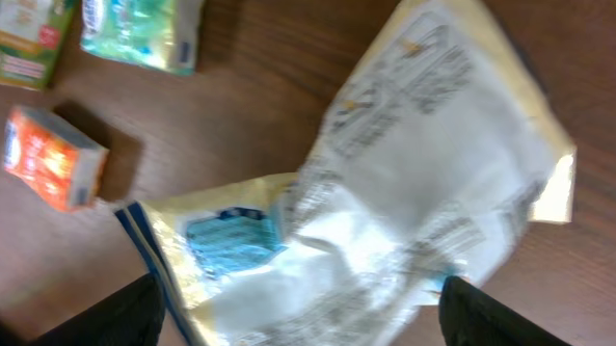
- depth at the point at x=615, y=316: 166 millimetres
- depth at the point at x=136, y=266: 253 millimetres
- depth at the point at x=600, y=118: 160 millimetres
- depth at the point at x=81, y=317: 67 millimetres
- depth at the point at x=102, y=134: 250 millimetres
- depth at the point at x=560, y=247: 170 millimetres
- real distance the point at x=81, y=317 to the point at x=560, y=247: 201 millimetres
